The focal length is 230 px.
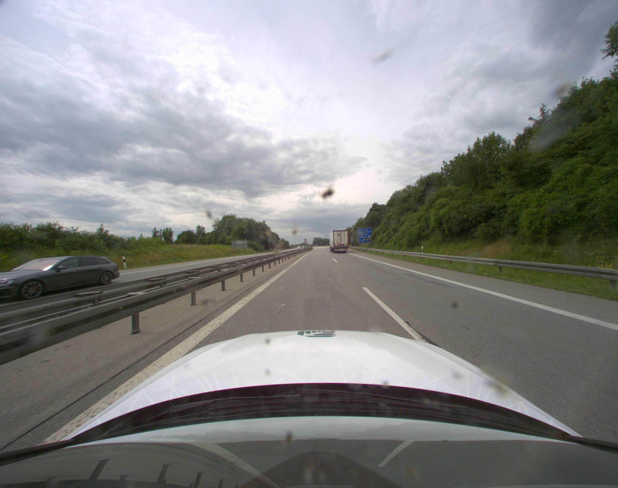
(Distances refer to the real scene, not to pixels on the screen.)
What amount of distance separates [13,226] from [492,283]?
31.4 metres

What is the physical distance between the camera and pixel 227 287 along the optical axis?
29.0ft

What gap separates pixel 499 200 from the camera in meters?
17.6

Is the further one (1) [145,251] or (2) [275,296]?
(1) [145,251]

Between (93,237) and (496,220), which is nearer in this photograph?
(496,220)

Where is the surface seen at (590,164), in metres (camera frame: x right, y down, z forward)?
(16.26, -4.54, 13.55)

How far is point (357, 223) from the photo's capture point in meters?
79.0

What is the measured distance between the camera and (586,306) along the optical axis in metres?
5.40

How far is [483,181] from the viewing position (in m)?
23.6

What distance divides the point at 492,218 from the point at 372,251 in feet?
53.8

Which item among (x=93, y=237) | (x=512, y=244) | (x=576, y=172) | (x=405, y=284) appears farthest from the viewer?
(x=93, y=237)

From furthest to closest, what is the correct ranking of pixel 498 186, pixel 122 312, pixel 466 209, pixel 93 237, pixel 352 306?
1. pixel 93 237
2. pixel 466 209
3. pixel 498 186
4. pixel 352 306
5. pixel 122 312

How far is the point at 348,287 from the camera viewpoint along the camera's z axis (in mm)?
8325

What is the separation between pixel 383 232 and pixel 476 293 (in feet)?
146

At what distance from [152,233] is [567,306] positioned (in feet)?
152

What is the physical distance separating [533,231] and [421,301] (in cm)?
1290

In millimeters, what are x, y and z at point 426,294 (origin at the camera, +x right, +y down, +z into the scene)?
(3371, 1523, 6867)

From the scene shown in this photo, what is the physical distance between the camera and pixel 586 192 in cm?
1155

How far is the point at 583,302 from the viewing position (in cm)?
574

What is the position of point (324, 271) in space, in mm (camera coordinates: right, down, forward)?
(670, 1657, 13642)

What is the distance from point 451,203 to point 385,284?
20.3 m

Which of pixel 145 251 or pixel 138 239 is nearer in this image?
pixel 145 251

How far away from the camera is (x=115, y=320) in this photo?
344 cm
